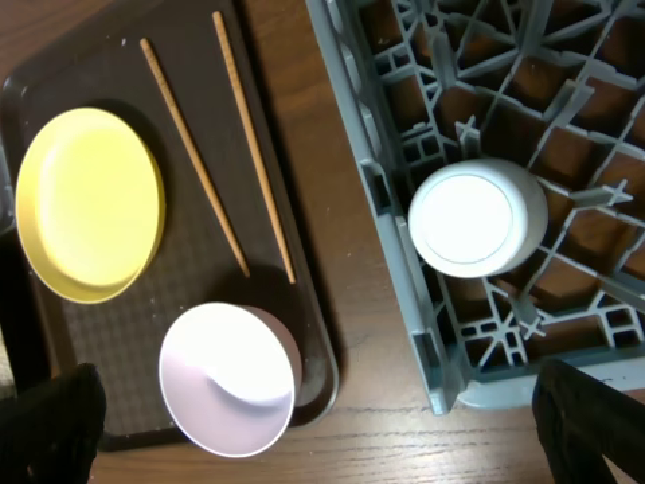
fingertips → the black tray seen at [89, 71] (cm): 44.6
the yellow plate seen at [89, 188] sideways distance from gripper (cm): left by 22.2
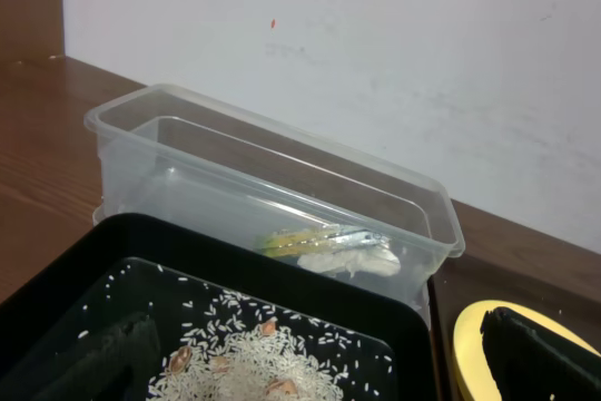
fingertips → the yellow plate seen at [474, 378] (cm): 27.2
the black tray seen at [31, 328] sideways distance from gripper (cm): left by 17.1
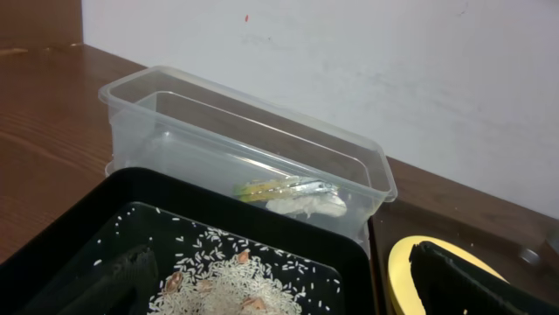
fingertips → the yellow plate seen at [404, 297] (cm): 27.2
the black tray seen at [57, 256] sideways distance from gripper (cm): left by 17.1
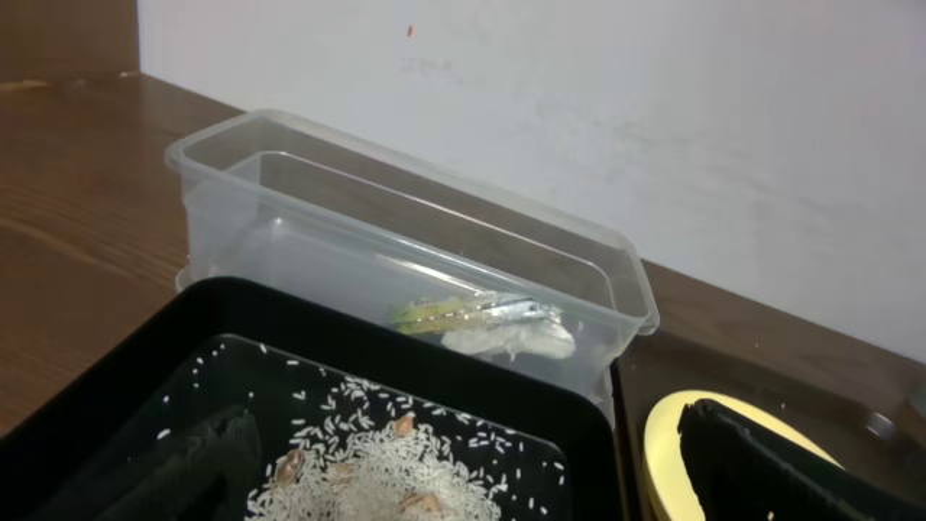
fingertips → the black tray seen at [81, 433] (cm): 20.9
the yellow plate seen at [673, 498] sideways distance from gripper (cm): right by 13.3
